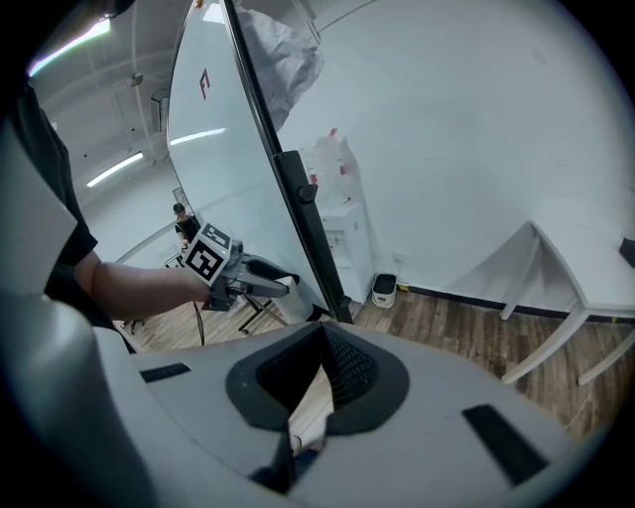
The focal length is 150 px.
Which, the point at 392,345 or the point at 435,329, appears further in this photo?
the point at 435,329

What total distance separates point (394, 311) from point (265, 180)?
4.153 feet

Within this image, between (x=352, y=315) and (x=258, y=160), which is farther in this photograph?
(x=352, y=315)

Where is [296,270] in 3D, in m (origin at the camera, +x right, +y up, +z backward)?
(-0.051, -0.042, -0.315)

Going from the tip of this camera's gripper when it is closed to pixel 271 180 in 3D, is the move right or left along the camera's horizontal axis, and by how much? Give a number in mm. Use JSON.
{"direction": "left", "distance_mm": 66}

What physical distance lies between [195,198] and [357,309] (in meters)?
1.386

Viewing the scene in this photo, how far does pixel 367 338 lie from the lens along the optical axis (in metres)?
0.080

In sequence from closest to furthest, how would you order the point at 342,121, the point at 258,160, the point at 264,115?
1. the point at 264,115
2. the point at 258,160
3. the point at 342,121

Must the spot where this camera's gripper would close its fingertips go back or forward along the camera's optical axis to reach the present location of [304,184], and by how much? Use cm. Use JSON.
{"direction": "forward", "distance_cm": 7.7}

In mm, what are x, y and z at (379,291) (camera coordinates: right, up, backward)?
(477, -324, -1126)

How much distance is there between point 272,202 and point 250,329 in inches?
61.90

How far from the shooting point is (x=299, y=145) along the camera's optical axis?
1.030 meters

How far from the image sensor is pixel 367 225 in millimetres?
1117

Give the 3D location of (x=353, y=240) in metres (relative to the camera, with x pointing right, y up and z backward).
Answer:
(0.235, 0.071, -1.018)

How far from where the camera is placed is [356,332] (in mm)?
87

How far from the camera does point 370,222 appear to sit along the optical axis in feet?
3.572

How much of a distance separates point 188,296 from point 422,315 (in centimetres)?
134.8

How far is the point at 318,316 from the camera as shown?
1.138 ft

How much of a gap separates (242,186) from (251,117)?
13.6cm

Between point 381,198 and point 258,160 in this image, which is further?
point 381,198

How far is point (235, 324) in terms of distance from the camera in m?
1.489

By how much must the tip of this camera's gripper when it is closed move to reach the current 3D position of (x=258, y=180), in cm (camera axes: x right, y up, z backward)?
(-9.5, 17.1, -11.8)

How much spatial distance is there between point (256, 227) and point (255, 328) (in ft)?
4.695

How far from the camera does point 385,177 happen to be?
850 mm

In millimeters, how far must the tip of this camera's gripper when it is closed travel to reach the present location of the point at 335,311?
196

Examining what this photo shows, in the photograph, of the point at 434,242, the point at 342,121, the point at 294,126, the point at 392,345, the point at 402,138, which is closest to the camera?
the point at 392,345

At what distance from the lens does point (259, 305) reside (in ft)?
3.552
